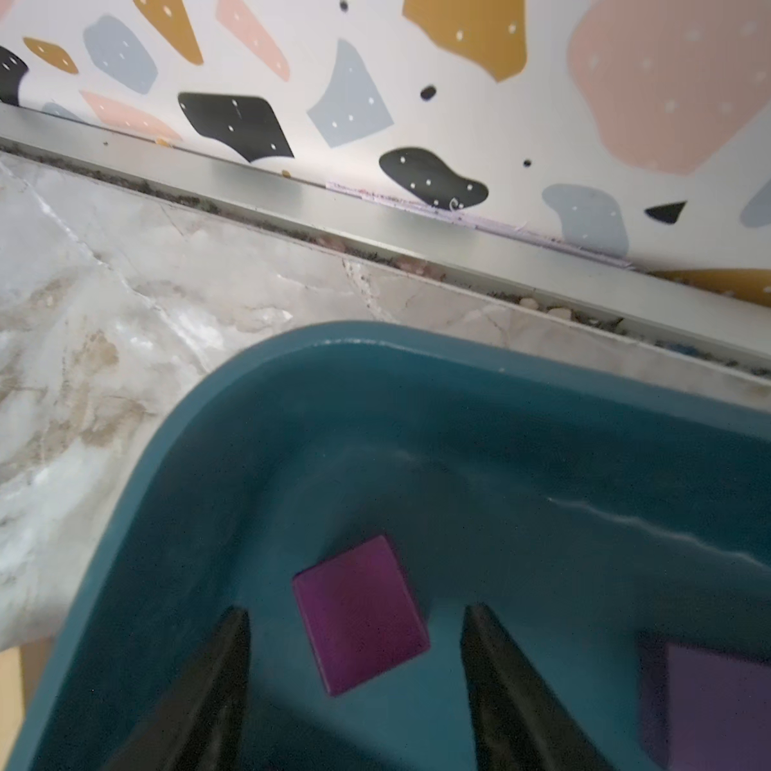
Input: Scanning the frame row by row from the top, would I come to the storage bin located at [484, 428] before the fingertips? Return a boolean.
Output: true
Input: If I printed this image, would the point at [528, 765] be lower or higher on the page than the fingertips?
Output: lower
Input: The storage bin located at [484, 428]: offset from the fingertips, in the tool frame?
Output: right by 35 millimetres, up by 22 millimetres and forward by 41 millimetres
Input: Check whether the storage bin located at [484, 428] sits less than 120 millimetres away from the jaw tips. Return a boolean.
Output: true
